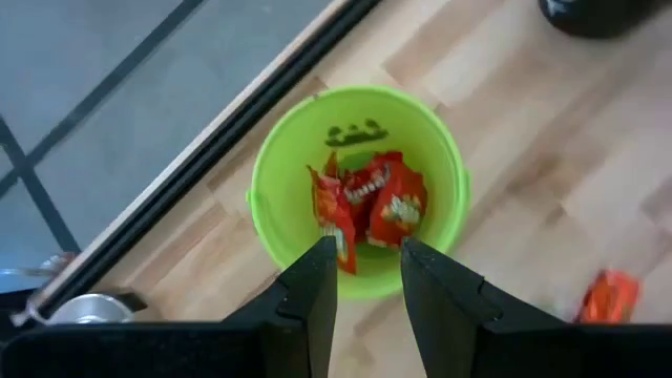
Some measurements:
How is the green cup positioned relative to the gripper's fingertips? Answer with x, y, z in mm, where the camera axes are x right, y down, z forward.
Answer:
10, -79, 176
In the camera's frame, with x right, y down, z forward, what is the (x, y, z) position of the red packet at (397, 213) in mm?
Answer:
47, 17, 272
